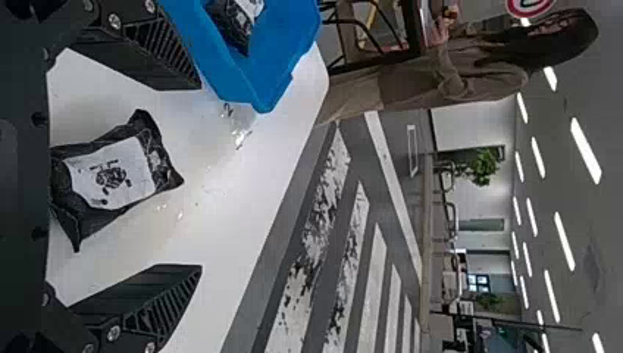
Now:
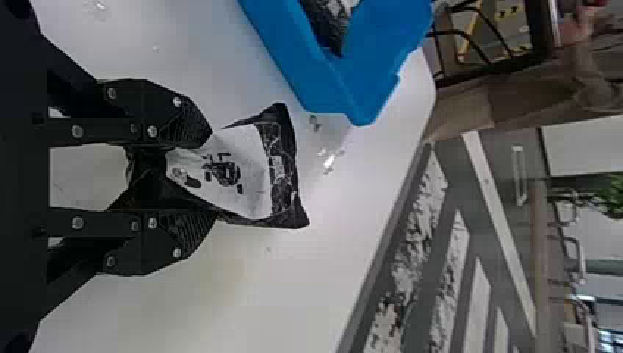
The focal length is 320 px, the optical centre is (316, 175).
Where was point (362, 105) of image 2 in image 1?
[263, 97]
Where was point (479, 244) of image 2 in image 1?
[378, 211]
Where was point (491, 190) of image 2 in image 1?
[388, 164]
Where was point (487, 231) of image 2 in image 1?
[384, 200]
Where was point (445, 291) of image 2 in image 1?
[349, 254]
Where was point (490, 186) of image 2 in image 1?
[387, 160]
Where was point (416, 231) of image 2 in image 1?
[323, 202]
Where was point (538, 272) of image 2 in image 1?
[425, 234]
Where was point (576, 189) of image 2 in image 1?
[454, 161]
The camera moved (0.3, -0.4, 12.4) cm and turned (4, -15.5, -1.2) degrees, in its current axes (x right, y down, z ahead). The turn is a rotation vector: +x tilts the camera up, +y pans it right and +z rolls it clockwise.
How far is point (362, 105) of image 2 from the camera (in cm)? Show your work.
In image 1: (263, 97)
Lens distortion: small
Without the rotation = (263, 97) rotated by (-4, 15.5, 1.2) degrees = (352, 121)
Disparity in y = 121 - 105 = 16 px
Pixels from centre = 121 - 175 = -54 px
Depth = (focal length · move down - pixels from centre · move ahead) / disparity = (320 · (-0.4) - (-54) · 12.4) / 16 = (-128 - (-669.6)) / 16 = 541.6 / 16 = 33.9 cm
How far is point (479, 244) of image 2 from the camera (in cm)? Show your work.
In image 1: (378, 211)
Lens distortion: small
Without the rotation = (378, 211) rotated by (-4, 15.5, 1.2) degrees = (476, 241)
Disparity in x = 476 - 479 = -3 px, too small to triangulate
Depth ≈ 348.8 cm
